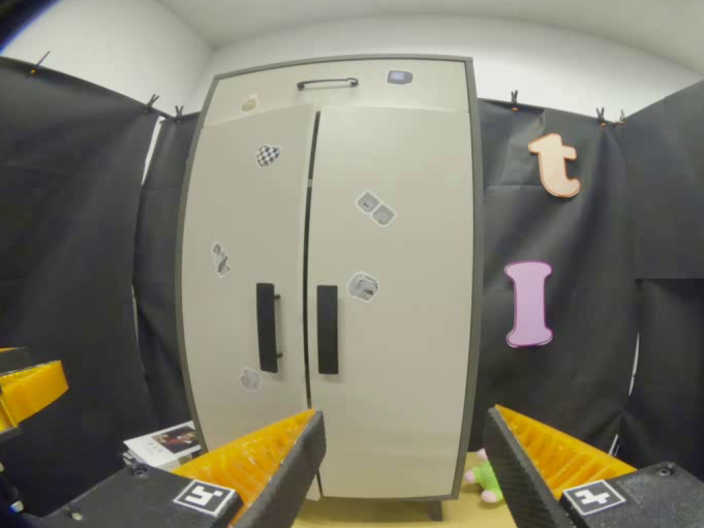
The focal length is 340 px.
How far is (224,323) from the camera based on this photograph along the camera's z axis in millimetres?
516

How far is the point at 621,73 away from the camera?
99.9 cm

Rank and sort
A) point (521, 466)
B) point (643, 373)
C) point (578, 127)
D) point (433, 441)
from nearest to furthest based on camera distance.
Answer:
point (521, 466)
point (433, 441)
point (643, 373)
point (578, 127)

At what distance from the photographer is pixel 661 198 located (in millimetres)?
755

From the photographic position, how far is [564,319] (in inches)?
37.66

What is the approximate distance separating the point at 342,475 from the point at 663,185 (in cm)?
136.1

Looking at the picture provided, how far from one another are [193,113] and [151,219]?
21.94 inches

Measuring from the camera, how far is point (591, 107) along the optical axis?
1021mm

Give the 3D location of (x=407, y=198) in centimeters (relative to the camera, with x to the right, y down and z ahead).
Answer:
(8.4, -11.4, 49.6)

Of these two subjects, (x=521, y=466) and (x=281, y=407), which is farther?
(x=281, y=407)

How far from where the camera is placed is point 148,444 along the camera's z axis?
0.619 meters

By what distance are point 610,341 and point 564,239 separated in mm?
472

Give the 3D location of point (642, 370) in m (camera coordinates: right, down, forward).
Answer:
(1.068, 0.437, 0.814)

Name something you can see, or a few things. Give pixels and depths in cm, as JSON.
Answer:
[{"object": "tall beige shoe cabinet", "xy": [386, 301], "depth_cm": 48.8}, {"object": "booklet", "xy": [163, 442], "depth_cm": 65.1}]

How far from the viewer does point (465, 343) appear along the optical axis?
48.6 cm

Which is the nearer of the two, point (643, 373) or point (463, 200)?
point (463, 200)

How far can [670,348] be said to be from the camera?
69.1 cm

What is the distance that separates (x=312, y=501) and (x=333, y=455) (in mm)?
270
